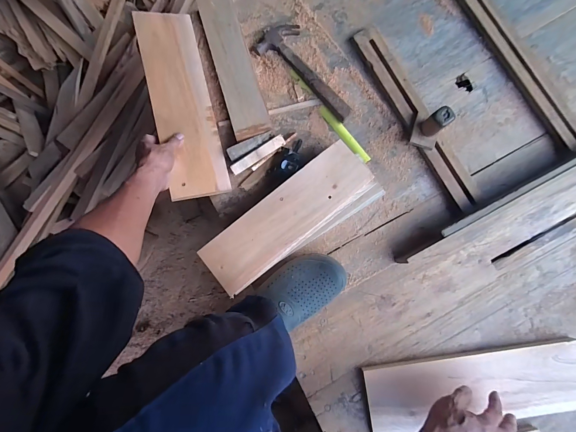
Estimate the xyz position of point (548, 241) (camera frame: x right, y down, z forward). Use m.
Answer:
(0.545, 0.053, 0.595)

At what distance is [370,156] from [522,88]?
395mm

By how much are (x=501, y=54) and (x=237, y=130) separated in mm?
628

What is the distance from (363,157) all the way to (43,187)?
116.6 cm

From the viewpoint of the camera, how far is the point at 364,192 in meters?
0.571

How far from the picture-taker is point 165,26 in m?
0.610

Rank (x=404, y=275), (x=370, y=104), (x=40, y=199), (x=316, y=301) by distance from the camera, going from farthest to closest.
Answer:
(x=40, y=199)
(x=370, y=104)
(x=404, y=275)
(x=316, y=301)

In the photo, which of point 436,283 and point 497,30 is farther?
point 497,30

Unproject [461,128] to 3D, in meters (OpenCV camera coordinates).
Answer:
(0.385, -0.194, 0.630)

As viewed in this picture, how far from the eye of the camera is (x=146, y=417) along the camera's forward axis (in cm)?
12.7

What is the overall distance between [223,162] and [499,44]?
69.2 centimetres

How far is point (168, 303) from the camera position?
1.231 metres

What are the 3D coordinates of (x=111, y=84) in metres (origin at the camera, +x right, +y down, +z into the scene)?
(-0.723, -0.540, 1.162)

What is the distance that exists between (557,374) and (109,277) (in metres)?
0.749

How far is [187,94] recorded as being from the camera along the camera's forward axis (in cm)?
59.9

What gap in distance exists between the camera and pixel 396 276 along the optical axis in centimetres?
57.2

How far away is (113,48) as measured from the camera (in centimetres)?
113.9

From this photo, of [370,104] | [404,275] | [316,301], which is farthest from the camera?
[370,104]

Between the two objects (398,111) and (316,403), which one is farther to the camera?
(398,111)

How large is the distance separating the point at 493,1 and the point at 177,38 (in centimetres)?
76.7

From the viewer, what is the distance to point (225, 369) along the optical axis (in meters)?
0.172

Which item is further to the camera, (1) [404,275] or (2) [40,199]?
(2) [40,199]

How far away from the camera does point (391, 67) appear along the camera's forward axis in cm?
63.5
